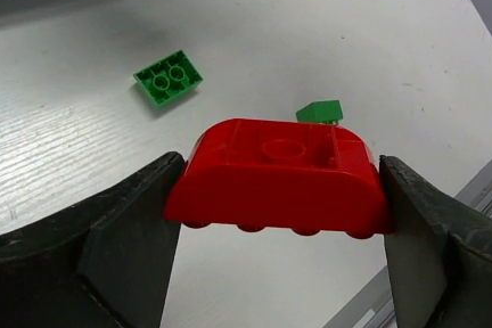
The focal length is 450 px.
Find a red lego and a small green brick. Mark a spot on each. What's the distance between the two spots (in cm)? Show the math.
Red lego: at (256, 173), depth ≈ 11.3 cm
Small green brick: at (167, 79), depth ≈ 35.8 cm
Offset in the image plane ≈ 10.3 cm
Depth offset = 35.8 - 11.3 = 24.5 cm
Straight-line distance = √(offset in the image plane² + depth offset²) = √(10.3² + 24.5²) = 26.6 cm
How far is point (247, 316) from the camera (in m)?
0.354
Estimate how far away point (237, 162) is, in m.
0.116
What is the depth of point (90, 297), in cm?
8.2
